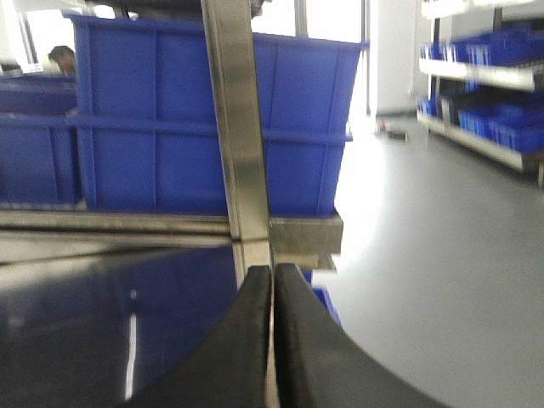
### Give me the range from the camera to the point at (131, 151). Use centimetres. A rough figure will do. Leave out the unit.
71

### Q: distance between the point at (229, 218) and the point at (212, 19) (centimetres)? A rough figure will do. Leave out the unit.
29

### Tell me if the point at (99, 378) is nearer to the camera than 30 cm. Answer yes or no.
No.

### From the camera, how far is the point at (212, 19) (centimetres)? A rough figure will do. Leave out the unit.
57

### From where this photo was taken, how far away is the point at (264, 322) (centimetres)? A rough figure will do. Leave out the unit.
9

### Taking depth into account, what's the distance between the point at (20, 335) and the point at (264, 322) (centimetres)? A rough figure will do. Leave out the unit.
52

### Distance of the point at (229, 218) from the lens (centimetres)? A rough figure will do. Leave out the unit.
67

### camera to the point at (20, 335) distance pls
Use centimetres. A rough figure will do. Leave out the unit.
49

